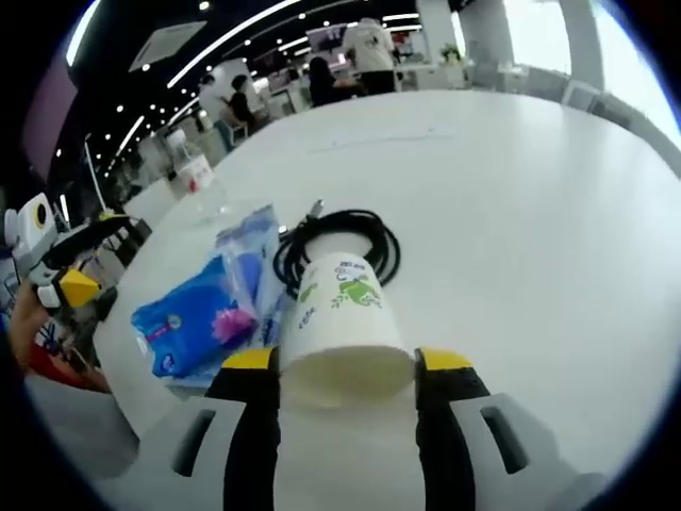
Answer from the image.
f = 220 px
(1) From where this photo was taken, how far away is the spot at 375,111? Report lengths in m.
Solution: roughly 0.576 m
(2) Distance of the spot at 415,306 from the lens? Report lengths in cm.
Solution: roughly 15.7 cm
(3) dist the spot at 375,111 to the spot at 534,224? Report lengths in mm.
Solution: roughly 574 mm
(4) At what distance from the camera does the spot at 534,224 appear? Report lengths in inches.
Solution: roughly 6.6 in
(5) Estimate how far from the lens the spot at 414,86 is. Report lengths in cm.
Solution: roughly 213.2 cm
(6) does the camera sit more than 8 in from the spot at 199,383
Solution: no
